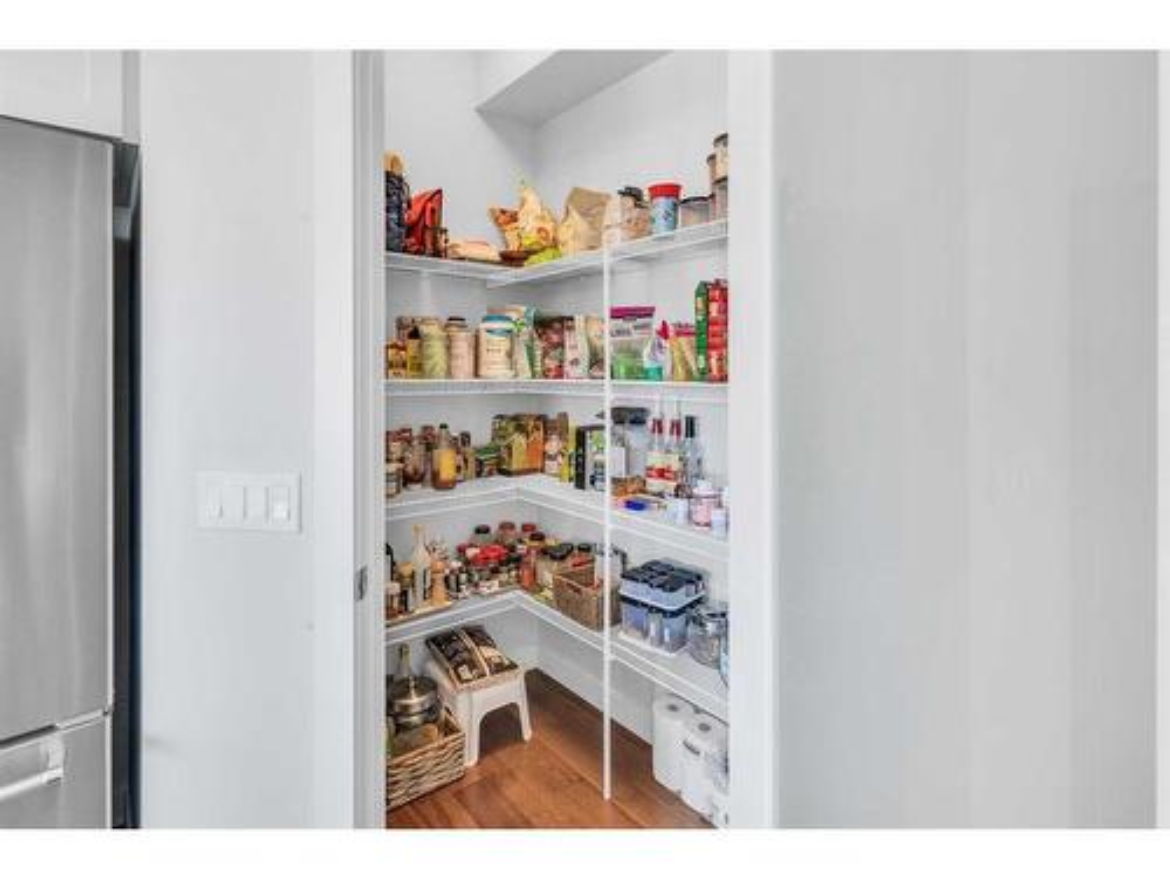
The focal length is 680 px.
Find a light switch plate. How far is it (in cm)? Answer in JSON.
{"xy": [249, 502], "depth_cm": 130.8}
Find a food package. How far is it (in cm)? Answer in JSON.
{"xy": [630, 340], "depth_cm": 211.7}
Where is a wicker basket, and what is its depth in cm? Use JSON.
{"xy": [427, 766], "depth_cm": 206.2}
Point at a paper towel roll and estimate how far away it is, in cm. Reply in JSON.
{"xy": [698, 757], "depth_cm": 196.4}
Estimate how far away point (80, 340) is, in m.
1.203
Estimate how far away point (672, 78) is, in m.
2.168
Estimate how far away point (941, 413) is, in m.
0.926
